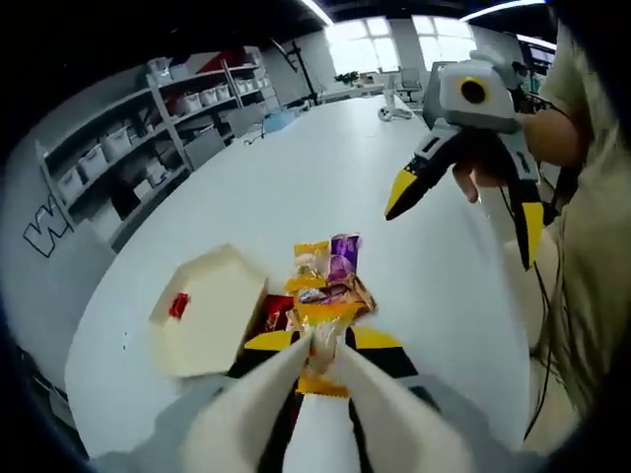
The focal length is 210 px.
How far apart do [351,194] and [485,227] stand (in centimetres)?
22.6

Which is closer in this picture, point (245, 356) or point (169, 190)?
point (245, 356)

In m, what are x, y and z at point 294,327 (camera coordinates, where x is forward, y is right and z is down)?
(0.198, -0.026, 0.092)

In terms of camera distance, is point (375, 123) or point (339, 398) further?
point (375, 123)

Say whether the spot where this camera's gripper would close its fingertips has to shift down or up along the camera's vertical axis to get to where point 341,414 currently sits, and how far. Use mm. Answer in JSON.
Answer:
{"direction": "down", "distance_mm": 98}

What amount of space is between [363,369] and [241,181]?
0.604 m

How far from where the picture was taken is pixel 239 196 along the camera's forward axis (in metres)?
0.494

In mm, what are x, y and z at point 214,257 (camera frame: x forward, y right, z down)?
(293, -163, 32)

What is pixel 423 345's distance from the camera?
0.496 ft

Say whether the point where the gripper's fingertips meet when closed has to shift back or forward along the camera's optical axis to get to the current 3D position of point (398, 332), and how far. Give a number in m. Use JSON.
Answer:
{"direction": "forward", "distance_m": 0.044}

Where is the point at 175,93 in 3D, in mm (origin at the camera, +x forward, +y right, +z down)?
(1793, -1970, -1967)

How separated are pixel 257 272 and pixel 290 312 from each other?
65 millimetres

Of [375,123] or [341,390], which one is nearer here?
[341,390]

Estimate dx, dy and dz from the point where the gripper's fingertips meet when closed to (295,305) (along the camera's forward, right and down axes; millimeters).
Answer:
(93, -24, 24)

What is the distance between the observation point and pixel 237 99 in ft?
8.430

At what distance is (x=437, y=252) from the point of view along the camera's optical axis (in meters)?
0.216

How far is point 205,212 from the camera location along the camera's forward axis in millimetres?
497

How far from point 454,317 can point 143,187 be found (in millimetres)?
2556

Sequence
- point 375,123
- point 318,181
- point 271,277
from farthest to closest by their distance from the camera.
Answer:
point 375,123 > point 318,181 > point 271,277

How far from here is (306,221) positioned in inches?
13.06

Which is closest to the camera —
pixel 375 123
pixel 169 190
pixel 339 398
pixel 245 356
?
pixel 245 356

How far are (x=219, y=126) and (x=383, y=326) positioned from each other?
3557mm

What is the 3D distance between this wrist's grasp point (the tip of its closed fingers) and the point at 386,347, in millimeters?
55

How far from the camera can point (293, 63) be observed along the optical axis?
1.238 meters

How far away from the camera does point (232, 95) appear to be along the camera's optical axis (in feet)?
8.210

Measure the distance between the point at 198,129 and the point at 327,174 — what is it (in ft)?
9.946

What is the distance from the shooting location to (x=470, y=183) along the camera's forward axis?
165mm
